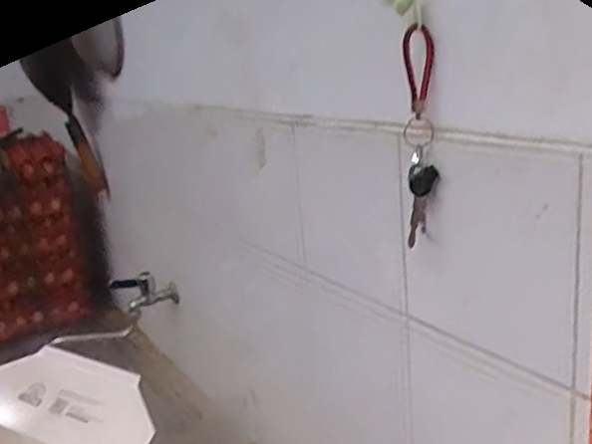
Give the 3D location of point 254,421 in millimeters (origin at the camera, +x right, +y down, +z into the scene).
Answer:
(-73, 352, 1104)

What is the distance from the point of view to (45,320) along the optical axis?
1549mm

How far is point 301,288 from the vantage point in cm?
129.7

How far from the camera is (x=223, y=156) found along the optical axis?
3.533 ft

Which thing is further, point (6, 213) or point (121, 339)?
point (6, 213)

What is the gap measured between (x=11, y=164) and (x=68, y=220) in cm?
29.8

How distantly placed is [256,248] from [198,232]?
0.142 meters

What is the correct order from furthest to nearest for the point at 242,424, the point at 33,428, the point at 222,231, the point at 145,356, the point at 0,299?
the point at 0,299 → the point at 145,356 → the point at 222,231 → the point at 242,424 → the point at 33,428

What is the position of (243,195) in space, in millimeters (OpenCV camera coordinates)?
(-98, -50, 1177)

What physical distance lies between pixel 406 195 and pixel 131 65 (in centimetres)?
81.3

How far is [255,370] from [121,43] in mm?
735

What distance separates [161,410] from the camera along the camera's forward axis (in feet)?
4.274

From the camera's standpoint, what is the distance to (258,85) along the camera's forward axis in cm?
87.2

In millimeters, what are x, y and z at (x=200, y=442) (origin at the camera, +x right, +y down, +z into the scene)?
(-166, 384, 1090)

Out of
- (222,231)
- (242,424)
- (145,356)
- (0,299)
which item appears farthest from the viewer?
(0,299)

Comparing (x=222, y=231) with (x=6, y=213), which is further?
(x=6, y=213)

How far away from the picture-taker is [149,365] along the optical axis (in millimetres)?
1360

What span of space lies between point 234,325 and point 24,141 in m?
0.608

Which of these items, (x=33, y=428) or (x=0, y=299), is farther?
(x=0, y=299)

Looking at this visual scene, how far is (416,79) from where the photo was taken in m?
0.564

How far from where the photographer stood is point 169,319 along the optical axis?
1313mm

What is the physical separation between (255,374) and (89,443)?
561mm

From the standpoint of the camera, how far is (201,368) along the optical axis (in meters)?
1.378
